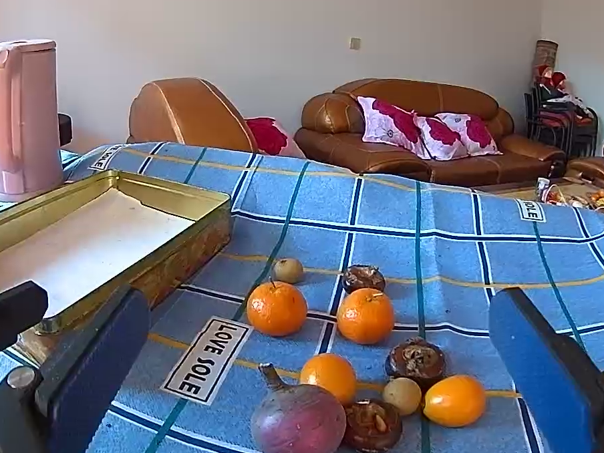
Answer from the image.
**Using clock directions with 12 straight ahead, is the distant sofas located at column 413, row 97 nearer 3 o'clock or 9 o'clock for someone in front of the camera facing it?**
9 o'clock

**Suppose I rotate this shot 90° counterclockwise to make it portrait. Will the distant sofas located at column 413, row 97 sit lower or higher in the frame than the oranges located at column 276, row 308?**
higher

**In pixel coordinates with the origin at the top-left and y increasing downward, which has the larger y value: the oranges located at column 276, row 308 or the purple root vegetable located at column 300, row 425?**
the purple root vegetable

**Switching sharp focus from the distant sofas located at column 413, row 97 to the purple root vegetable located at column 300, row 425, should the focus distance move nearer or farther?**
nearer

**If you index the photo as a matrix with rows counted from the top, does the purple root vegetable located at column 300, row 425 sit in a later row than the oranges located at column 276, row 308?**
yes

